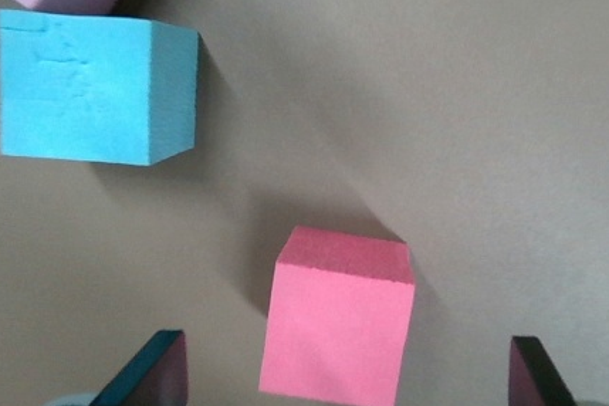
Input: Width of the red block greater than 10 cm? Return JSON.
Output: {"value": false}
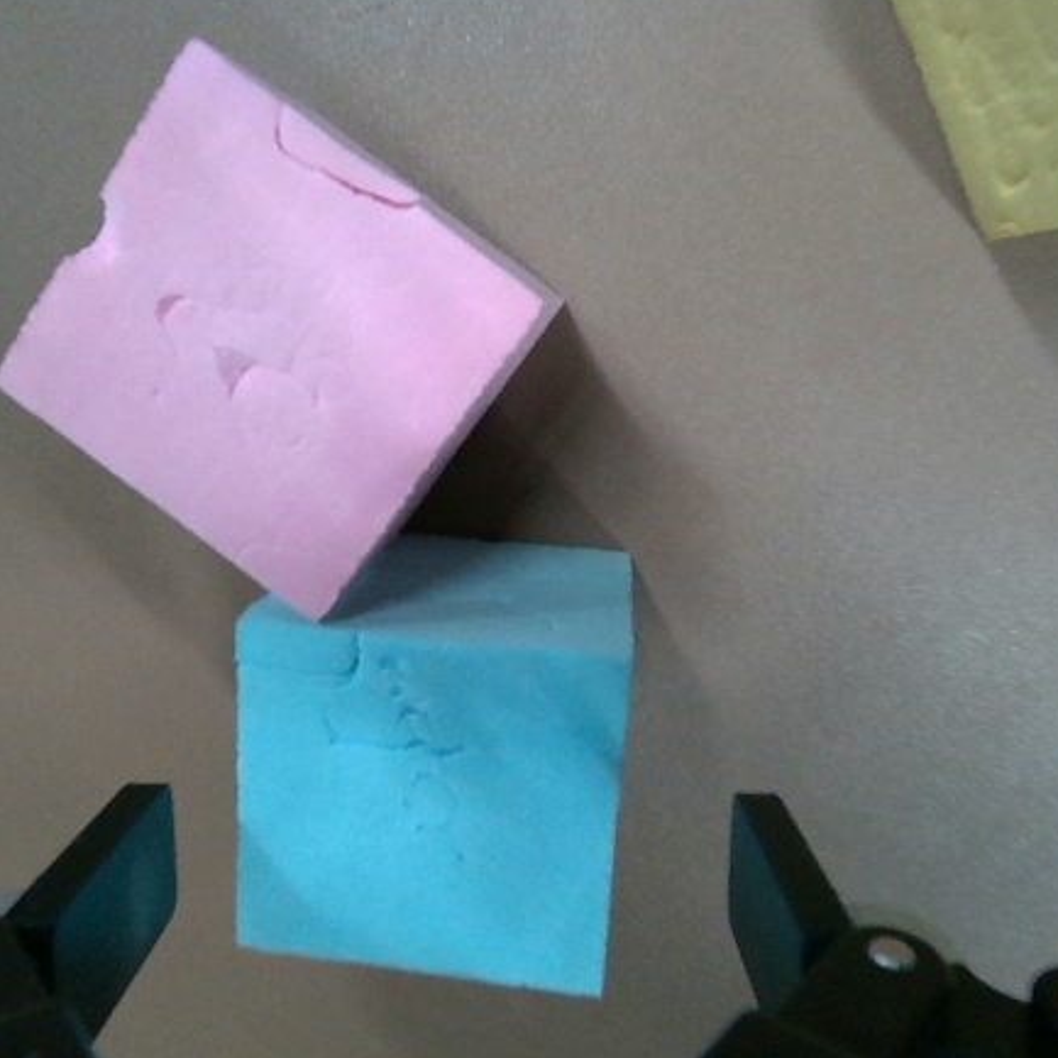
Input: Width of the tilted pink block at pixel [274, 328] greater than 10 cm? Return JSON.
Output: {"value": false}
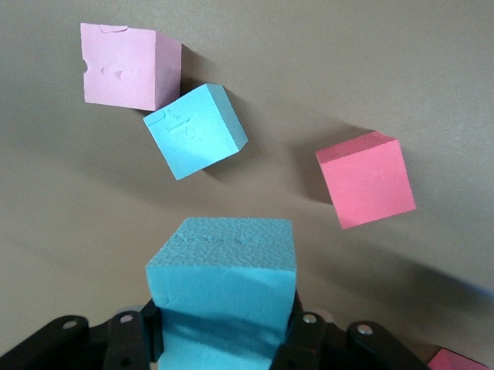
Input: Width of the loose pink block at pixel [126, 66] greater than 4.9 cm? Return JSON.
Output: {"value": true}
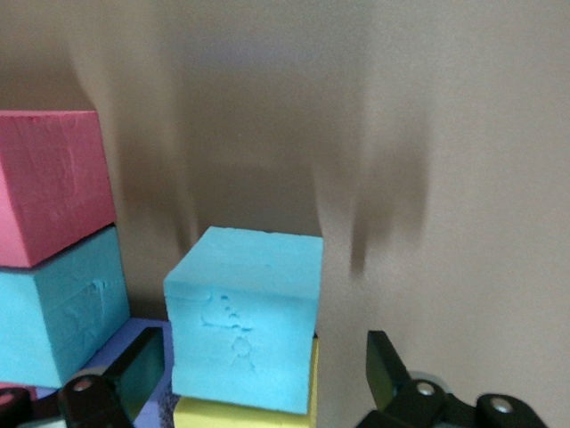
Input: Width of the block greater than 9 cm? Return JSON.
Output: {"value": false}
